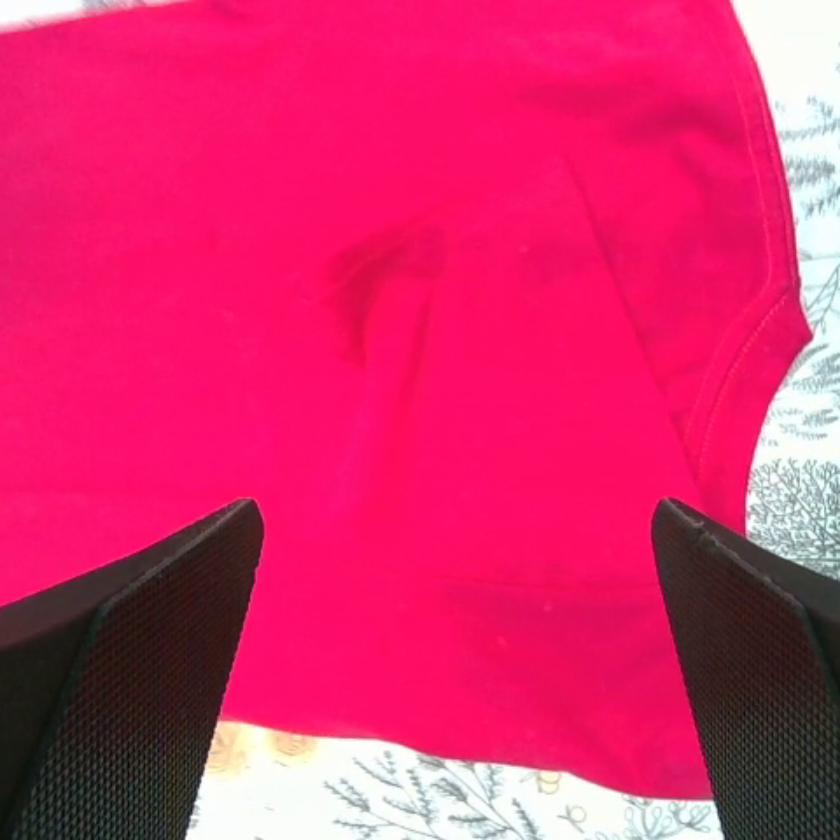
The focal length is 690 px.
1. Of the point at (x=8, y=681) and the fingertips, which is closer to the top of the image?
the fingertips
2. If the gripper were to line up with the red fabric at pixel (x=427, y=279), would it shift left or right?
left
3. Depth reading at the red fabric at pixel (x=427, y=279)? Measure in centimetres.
30.3 centimetres
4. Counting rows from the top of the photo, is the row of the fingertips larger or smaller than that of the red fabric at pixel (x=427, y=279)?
larger
